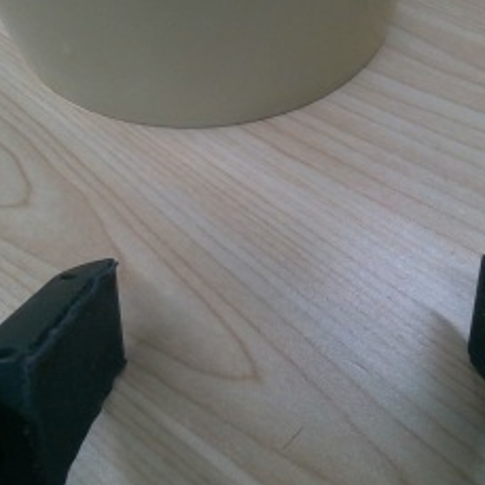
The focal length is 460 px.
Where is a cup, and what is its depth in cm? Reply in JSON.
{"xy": [187, 62], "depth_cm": 11.3}
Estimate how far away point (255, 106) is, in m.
0.130
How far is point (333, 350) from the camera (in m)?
0.102
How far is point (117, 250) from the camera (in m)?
0.114
